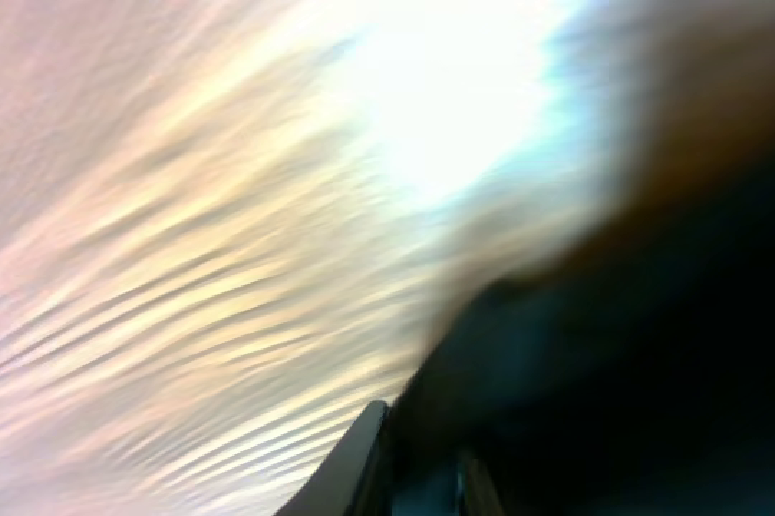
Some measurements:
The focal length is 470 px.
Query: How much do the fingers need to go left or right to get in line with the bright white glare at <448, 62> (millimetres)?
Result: right by 5
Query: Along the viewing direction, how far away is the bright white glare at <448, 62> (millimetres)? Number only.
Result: 82
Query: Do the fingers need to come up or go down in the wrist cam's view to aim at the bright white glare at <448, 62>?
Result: up
